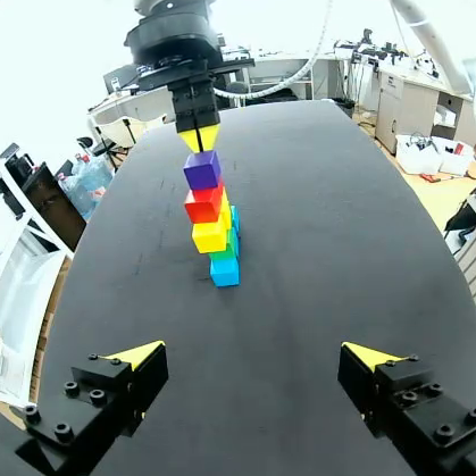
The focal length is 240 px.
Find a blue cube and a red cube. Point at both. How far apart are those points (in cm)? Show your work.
Blue cube: pixel (224, 269), depth ≈ 28.8 cm
Red cube: pixel (203, 201), depth ≈ 23.5 cm
Gap in the image plane ≈ 7.3 cm
Depth gap = 28.8 - 23.5 = 5.3 cm
Straight-line distance = √(gap in the image plane² + depth gap²) = √(7.3² + 5.3²) = 9.0 cm
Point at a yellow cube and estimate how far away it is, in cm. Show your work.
Location: (209, 235)
Edges: (194, 242), (227, 231)
Size in pixels = √((227 - 194)² + (242 - 231)²) = 35 px
Real size ≈ 3.7 cm
Depth = focal length · real size / size in pixels = 240 · 3.7 / 35 = 25.4 cm
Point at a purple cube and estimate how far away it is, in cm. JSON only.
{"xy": [201, 168], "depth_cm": 22.7}
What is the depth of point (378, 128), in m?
1.802
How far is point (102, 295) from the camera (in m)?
0.328
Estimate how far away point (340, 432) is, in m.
0.187
